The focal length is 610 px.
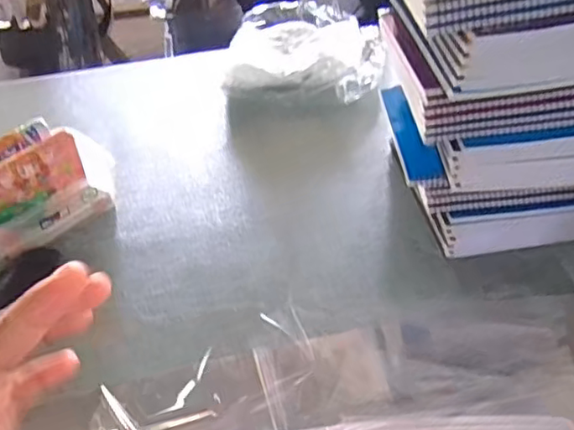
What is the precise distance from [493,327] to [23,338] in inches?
23.05

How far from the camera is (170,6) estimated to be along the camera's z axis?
245.4cm

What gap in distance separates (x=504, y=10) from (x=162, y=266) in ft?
1.554

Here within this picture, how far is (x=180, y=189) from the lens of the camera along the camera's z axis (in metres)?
0.895

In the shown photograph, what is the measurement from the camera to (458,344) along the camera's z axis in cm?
67.3

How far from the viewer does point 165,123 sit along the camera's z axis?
105.2cm

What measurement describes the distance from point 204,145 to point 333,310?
0.416 metres

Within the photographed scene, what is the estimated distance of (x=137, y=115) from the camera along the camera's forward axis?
3.532 ft

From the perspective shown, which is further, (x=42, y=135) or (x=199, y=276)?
(x=42, y=135)

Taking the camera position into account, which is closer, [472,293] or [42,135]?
[472,293]

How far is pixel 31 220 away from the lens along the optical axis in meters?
0.787

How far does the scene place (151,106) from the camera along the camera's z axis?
1096 millimetres

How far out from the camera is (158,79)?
1.172 m

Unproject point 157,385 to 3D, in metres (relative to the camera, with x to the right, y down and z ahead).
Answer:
(-0.099, 0.131, 0.452)

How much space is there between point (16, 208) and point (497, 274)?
0.609m

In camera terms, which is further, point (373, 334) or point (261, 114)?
point (261, 114)

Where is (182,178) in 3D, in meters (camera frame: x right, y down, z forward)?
(-0.160, -0.056, 0.923)

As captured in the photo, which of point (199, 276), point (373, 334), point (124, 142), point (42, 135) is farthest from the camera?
point (124, 142)

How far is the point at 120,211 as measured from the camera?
2.853 feet

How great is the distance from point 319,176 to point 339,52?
1.043ft

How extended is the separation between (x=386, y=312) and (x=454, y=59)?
0.282m

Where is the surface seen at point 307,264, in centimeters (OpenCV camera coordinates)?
(2.5, 6.2, 75.1)

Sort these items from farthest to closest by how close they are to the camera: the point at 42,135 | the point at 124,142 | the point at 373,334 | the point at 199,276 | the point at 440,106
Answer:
the point at 124,142
the point at 42,135
the point at 199,276
the point at 373,334
the point at 440,106
